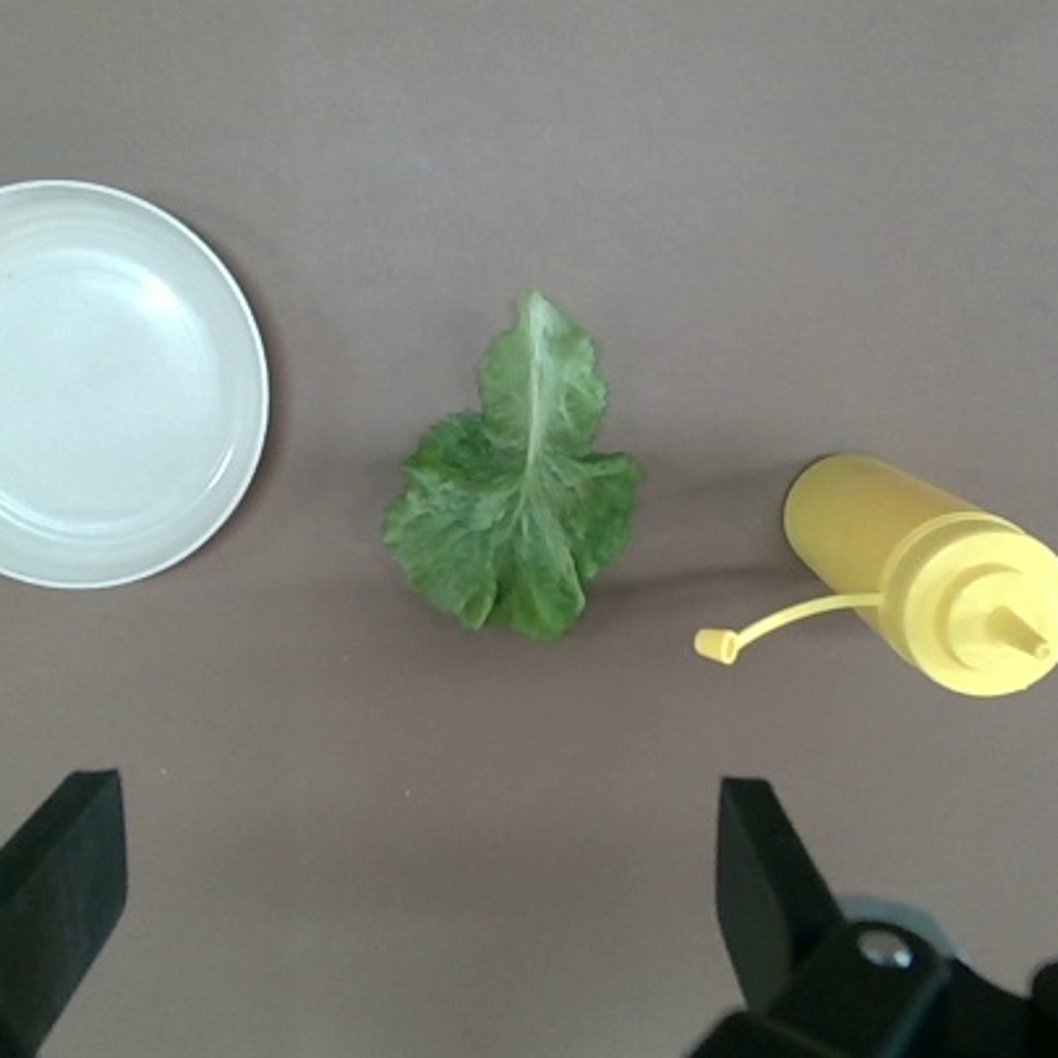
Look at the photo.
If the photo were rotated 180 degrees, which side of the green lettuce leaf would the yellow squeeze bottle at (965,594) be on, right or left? left
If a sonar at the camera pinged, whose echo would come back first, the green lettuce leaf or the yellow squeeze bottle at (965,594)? the yellow squeeze bottle
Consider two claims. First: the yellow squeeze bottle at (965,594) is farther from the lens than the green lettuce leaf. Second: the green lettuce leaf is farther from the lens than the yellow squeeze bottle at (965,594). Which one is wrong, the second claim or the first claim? the first claim
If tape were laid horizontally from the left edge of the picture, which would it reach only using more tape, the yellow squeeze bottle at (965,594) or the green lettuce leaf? the yellow squeeze bottle
